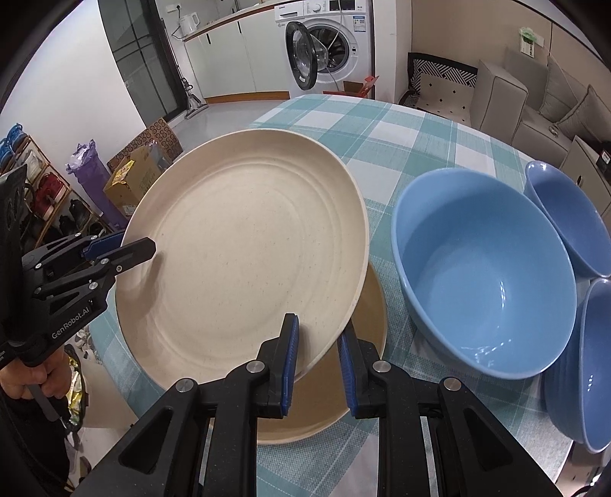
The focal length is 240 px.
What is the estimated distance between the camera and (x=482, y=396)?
0.471 ft

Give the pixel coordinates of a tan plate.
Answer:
(344, 390)

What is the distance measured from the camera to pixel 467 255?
20.0 cm

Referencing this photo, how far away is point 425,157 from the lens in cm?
30.5

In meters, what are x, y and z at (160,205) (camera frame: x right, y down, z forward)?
(-0.137, -0.052, 0.168)

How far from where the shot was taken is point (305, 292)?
0.132 meters

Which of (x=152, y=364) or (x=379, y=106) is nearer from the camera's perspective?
(x=152, y=364)

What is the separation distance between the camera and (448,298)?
18.9 centimetres

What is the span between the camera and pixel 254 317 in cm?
13.6

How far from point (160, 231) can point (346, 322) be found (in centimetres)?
17.1

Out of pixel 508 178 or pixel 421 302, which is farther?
pixel 508 178

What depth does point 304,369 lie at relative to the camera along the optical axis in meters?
0.099

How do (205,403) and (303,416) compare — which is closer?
(205,403)

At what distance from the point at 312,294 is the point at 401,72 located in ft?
5.375

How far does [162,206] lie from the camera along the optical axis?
169 mm

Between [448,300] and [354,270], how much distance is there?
0.130m

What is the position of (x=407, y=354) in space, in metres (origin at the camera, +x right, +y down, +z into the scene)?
(0.076, 0.075, 0.176)

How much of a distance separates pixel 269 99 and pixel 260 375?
2112mm
